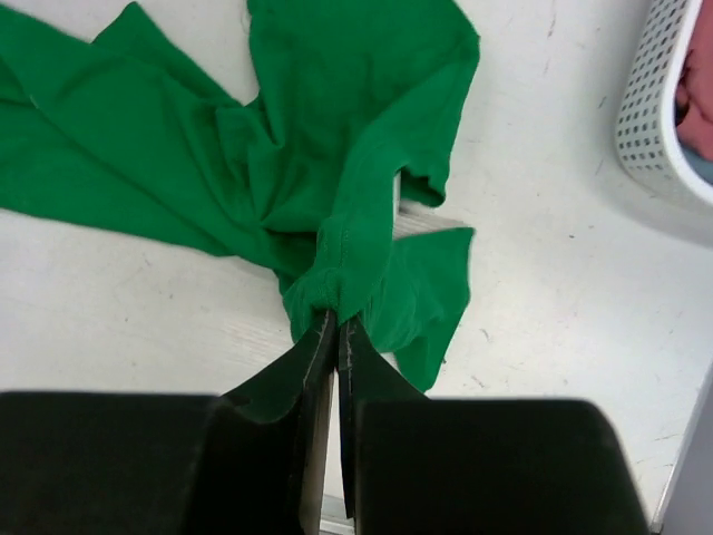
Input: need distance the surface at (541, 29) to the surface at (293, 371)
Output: 41.8 cm
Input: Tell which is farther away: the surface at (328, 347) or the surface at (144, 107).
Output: The surface at (144, 107)
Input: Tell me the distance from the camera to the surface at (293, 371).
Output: 9.4 cm
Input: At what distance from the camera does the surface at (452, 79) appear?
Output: 35.5 cm
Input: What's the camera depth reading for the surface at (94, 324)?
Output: 36.1 cm
